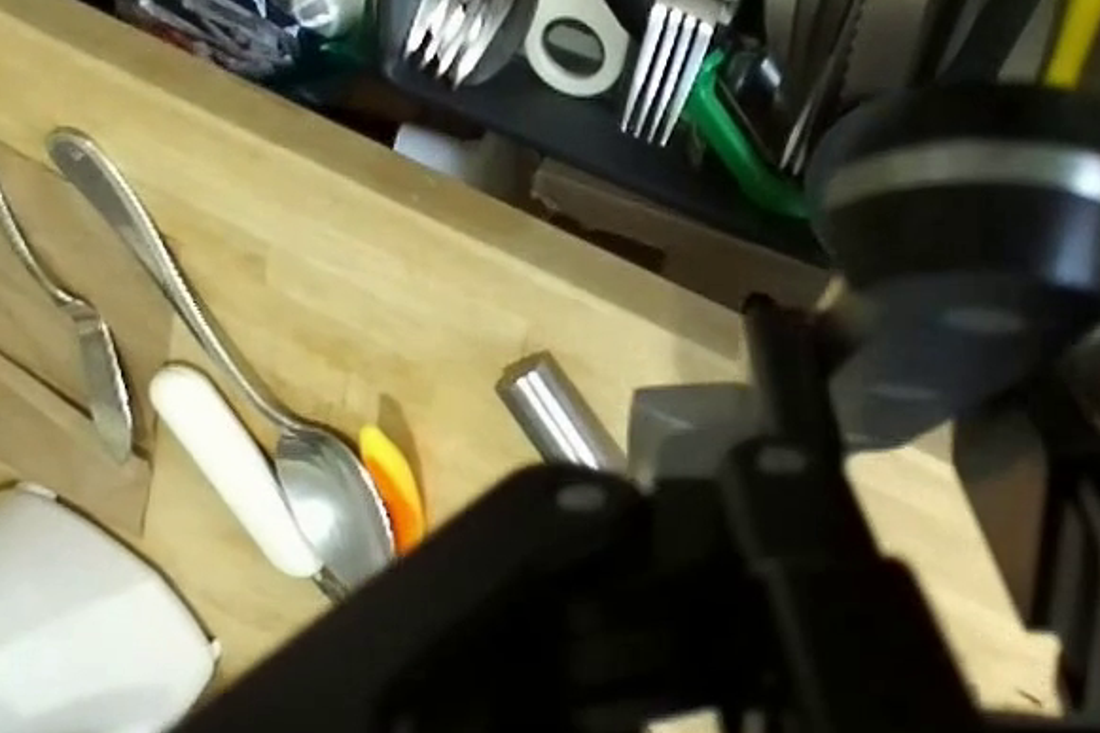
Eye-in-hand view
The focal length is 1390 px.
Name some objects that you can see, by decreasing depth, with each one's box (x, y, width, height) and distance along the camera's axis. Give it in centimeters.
1. cardboard box: [532, 161, 297, 146]; 61.6 cm
2. metal spoon: [47, 129, 349, 470]; 56.0 cm

